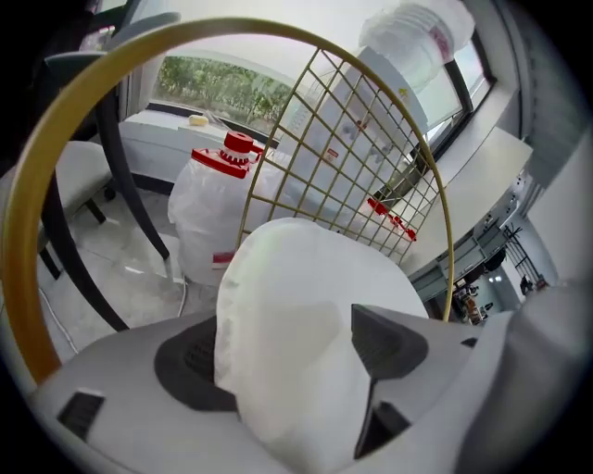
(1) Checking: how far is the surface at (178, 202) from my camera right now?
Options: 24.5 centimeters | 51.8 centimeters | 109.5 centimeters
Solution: 24.5 centimeters
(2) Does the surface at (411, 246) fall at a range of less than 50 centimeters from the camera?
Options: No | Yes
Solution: No
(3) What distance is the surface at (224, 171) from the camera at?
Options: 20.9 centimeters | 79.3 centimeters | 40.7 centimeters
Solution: 20.9 centimeters
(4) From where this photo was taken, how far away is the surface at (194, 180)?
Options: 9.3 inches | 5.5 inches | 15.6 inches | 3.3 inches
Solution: 9.3 inches
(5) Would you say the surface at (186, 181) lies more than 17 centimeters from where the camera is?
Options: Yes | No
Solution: Yes
